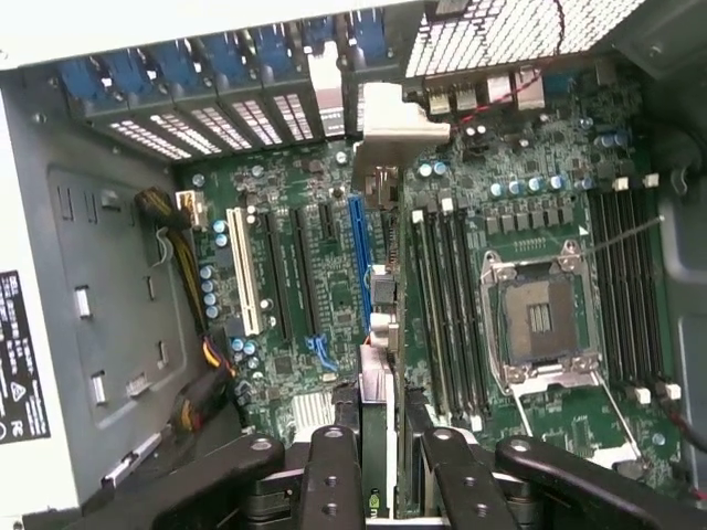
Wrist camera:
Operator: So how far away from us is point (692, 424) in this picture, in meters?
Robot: 0.298 meters or so.
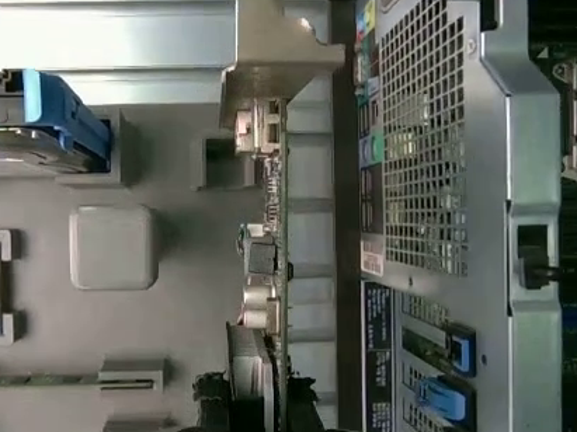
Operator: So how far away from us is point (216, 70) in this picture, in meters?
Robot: 0.330 meters or so.
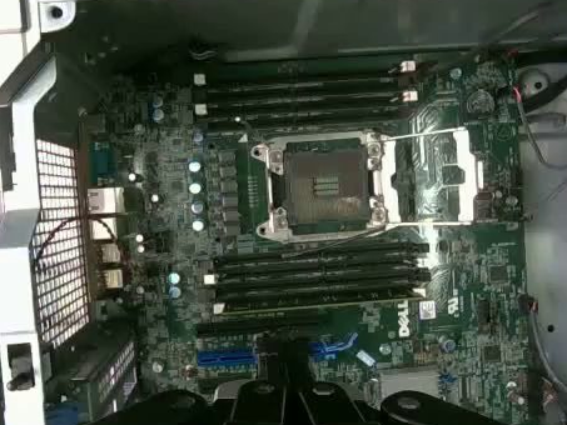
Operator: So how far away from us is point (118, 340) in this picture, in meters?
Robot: 0.310 meters or so.
